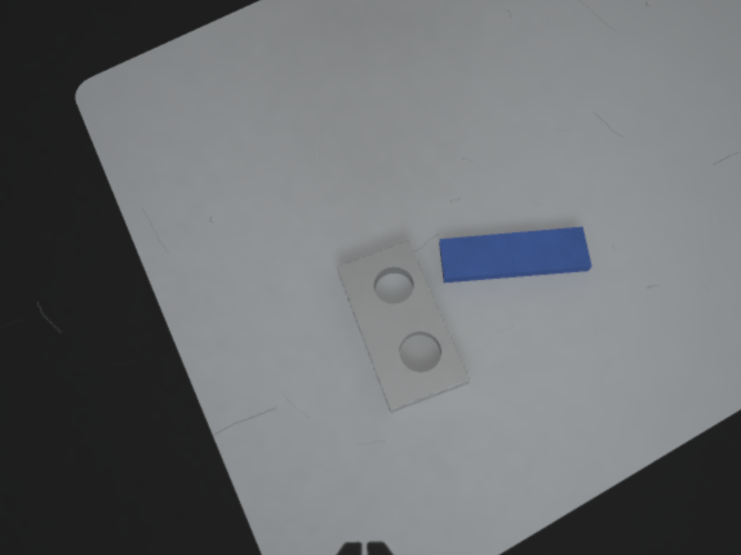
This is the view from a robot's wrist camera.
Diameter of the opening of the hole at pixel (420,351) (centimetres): 2 centimeters
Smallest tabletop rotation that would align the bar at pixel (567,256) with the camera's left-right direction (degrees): 4 deg
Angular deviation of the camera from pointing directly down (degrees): 22 deg
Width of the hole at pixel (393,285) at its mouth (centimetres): 2 centimeters
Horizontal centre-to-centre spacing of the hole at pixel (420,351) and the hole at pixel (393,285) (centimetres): 3 centimeters
